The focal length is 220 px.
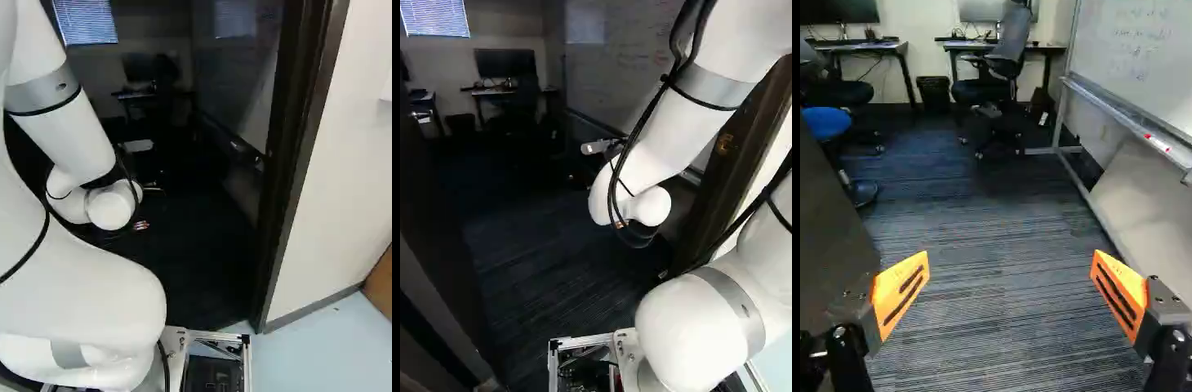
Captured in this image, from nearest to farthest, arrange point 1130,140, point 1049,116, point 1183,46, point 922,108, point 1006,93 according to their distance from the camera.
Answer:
point 1183,46
point 1130,140
point 1006,93
point 1049,116
point 922,108

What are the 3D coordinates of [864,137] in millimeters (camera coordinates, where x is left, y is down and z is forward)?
(1332, -588, 2291)

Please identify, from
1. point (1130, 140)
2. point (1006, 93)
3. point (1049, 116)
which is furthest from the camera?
point (1049, 116)

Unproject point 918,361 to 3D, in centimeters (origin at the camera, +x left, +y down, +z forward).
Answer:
(30.1, 64.1, 81.6)

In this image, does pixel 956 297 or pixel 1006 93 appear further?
pixel 1006 93

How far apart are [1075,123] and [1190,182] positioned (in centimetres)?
173.7

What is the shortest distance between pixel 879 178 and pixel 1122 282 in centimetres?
193.7

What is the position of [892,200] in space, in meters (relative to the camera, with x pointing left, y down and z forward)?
(0.733, 0.035, 1.565)

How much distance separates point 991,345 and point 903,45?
2855 millimetres

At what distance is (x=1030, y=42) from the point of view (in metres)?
2.605

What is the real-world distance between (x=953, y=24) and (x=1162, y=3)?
232.4cm

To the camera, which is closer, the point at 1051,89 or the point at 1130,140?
the point at 1130,140

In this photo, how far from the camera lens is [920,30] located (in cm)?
250.4

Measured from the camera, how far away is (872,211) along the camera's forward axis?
1474 mm

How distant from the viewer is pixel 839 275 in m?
0.783

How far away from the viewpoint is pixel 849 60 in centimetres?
265.1

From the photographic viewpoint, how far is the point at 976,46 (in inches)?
86.94

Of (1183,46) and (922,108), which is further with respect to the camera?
(922,108)

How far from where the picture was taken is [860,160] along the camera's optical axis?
198.0 cm

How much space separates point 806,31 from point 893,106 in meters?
1.058

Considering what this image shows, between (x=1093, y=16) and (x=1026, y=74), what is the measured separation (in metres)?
1.699

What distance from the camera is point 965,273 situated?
43.76 inches

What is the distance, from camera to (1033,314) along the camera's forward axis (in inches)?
37.08
